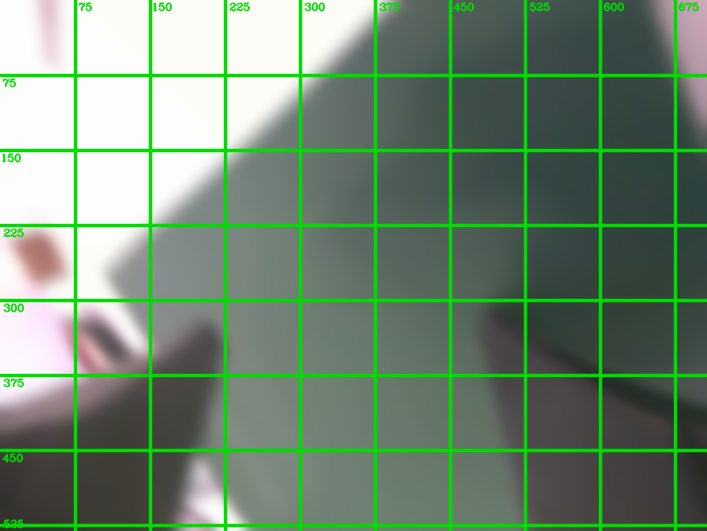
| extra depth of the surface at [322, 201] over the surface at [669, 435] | 116 mm |
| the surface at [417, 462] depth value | 208 mm |
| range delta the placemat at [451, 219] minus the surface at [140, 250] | -194 mm |
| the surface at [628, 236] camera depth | 108 mm |
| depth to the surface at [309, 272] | 204 mm |
